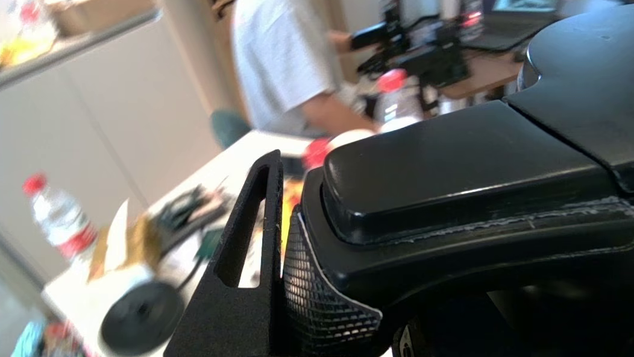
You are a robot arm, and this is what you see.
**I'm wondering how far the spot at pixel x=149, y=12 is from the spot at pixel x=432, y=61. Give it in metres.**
Straight line: 1.40 m.

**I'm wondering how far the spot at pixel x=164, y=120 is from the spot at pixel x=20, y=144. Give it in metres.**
Straight line: 0.66 m.

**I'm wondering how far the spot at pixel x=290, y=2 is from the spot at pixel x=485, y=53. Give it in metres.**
Straight line: 0.64 m.

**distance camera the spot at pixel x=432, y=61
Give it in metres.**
It's roughly 1.10 m from the lens.

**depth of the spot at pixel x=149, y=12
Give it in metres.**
About 1.81 m from the camera.

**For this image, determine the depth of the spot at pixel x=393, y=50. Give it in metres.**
I'd say 1.39 m.

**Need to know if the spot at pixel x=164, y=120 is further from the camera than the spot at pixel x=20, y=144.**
Yes.

